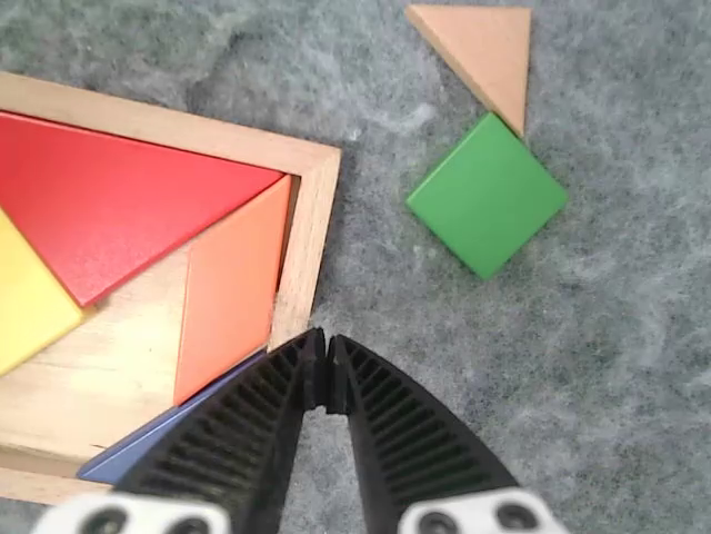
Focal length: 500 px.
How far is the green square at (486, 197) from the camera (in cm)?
14.6
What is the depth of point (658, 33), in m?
0.153
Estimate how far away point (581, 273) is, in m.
0.162
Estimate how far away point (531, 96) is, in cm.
15.3
